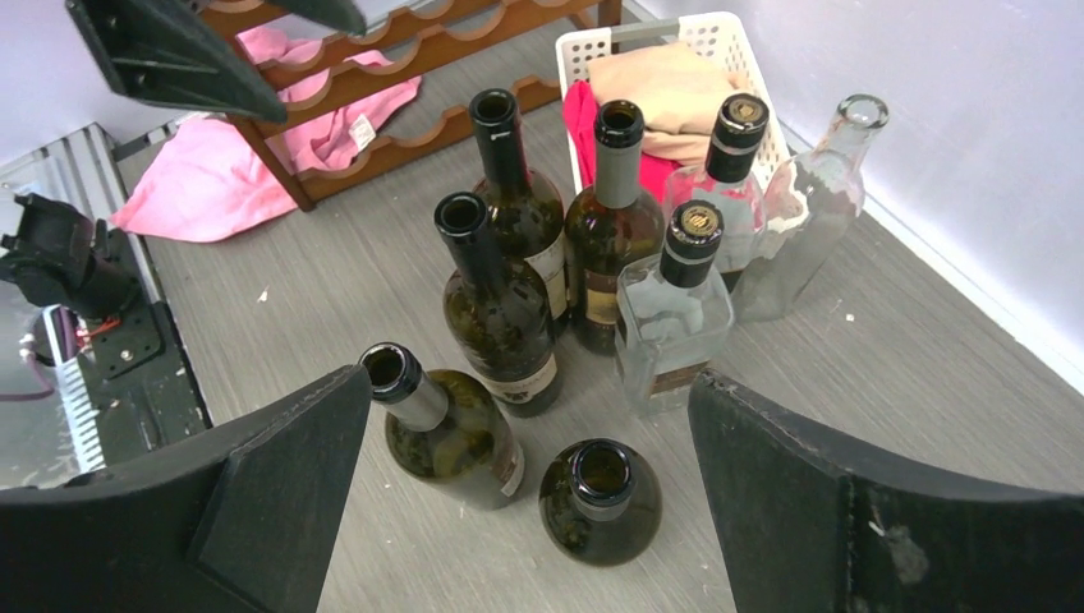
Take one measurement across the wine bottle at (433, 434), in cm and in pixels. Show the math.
Actual span: about 6.9 cm
Endpoints: (413, 475), (463, 375)
Apparent span = sqrt((463 - 413)^2 + (475 - 375)^2) = 112 px
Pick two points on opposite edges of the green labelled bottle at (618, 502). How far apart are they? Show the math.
Actual span: about 7.0 cm
Endpoints: (540, 502), (661, 502)
Apparent span = 661 - 540 = 121 px
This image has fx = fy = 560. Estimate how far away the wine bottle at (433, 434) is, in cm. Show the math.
Distance from the camera = focal length * actual span / apparent span = 560 * 6.9 / 112 = 34.5 cm
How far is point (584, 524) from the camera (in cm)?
29.6
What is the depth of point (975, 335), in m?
0.53
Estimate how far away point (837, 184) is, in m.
0.38
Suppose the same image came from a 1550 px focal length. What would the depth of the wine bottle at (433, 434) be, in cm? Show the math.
Distance from the camera = focal length * actual span / apparent span = 1550 * 6.9 / 112 = 95.5 cm
